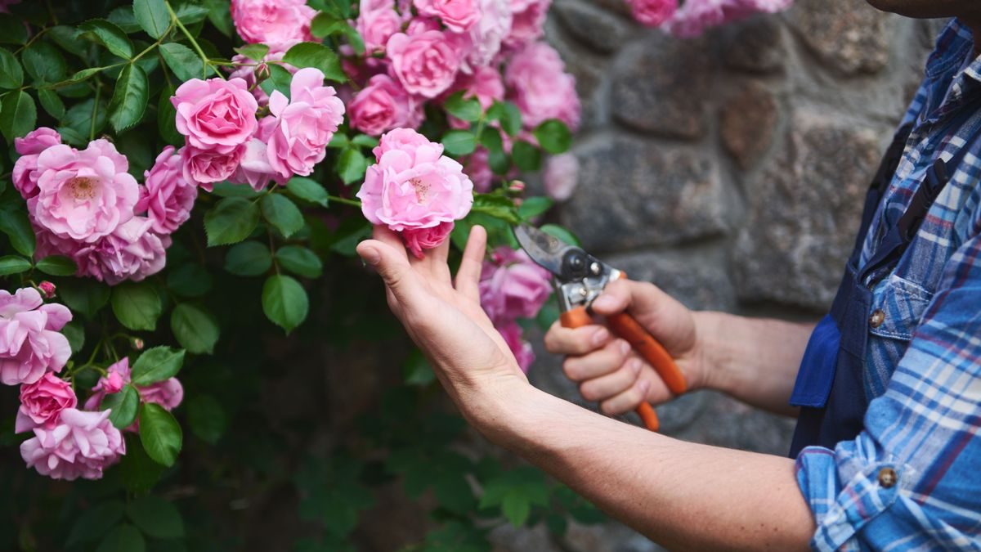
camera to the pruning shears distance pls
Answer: 1143 mm
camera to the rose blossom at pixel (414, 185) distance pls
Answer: 943 mm
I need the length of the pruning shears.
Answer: 201 mm
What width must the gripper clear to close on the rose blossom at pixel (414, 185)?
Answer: 80 mm
